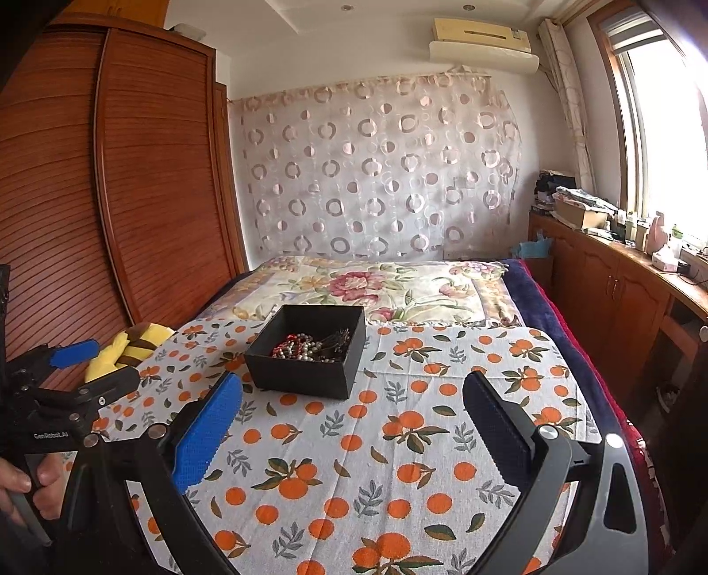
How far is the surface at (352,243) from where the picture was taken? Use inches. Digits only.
88.3
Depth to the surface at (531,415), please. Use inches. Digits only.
9.3
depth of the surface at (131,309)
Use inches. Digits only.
29.7
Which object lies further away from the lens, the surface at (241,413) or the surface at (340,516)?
surface at (241,413)
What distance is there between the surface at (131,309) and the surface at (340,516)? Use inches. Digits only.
39.3
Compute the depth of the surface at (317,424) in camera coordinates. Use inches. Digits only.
10.7
